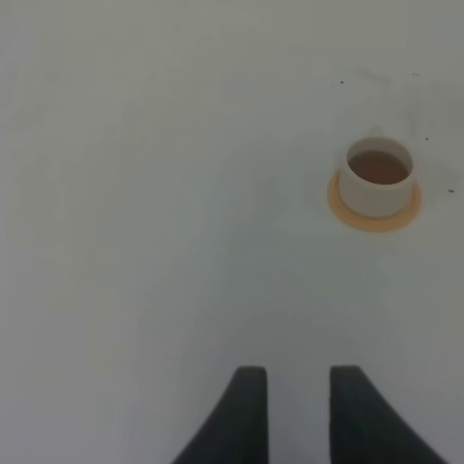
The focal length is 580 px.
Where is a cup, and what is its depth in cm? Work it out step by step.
Position in the image: (369, 198)
Edges: (376, 137), (376, 217)
Apparent size = 217 - 137 = 80 px
Actual size ≈ 5.2 cm
Distance from the camera = focal length · actual size / apparent size = 580 · 5.2 / 80 = 37.7 cm
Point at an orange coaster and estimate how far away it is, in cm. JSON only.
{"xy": [371, 224], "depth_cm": 39.1}
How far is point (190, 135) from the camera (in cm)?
44.0
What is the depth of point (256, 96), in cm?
46.4
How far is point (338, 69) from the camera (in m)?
0.481
